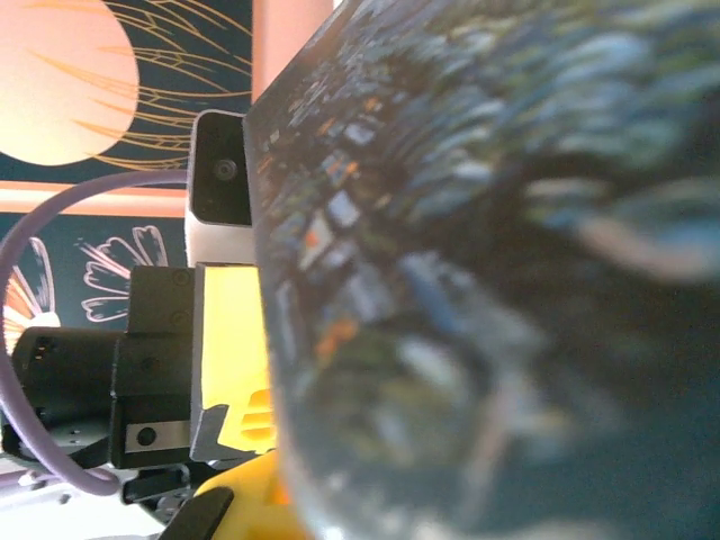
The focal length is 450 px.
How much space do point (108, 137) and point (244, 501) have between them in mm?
711

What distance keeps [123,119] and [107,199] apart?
4.65 inches

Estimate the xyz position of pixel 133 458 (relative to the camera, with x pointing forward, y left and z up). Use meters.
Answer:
(0.147, 0.075, -0.061)

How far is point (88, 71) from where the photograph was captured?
62.1 cm

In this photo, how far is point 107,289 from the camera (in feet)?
2.160

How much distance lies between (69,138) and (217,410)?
684 millimetres

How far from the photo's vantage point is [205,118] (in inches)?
6.32

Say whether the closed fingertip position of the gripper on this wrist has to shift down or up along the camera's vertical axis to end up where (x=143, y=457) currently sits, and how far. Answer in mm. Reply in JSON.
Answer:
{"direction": "down", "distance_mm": 27}

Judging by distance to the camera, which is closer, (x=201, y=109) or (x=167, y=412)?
(x=167, y=412)

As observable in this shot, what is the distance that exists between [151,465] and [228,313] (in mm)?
83

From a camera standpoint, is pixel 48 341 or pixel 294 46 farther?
pixel 294 46

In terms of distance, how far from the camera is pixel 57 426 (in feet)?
0.634

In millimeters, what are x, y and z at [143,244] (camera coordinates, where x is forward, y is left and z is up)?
(663, 324, 45)

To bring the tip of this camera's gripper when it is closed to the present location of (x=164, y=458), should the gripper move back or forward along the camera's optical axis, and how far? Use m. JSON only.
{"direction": "forward", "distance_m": 0.058}

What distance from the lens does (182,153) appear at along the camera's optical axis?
26.20 inches

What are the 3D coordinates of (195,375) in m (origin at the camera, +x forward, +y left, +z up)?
(0.122, 0.045, -0.028)

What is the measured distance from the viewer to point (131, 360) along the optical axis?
14.7 cm

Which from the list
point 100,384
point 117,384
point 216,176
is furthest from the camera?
point 100,384

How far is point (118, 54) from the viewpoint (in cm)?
63.0

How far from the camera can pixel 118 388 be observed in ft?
0.474

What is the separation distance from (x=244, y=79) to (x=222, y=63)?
3.9 centimetres

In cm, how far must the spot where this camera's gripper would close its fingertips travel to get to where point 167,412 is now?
9.1

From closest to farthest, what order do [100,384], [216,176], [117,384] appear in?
[117,384] < [216,176] < [100,384]

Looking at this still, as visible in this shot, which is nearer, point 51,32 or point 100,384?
point 100,384

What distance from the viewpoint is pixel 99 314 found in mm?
660

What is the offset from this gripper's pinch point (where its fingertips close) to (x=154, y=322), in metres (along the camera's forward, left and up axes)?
(0.058, 0.072, 0.018)

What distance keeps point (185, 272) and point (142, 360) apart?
0.109ft
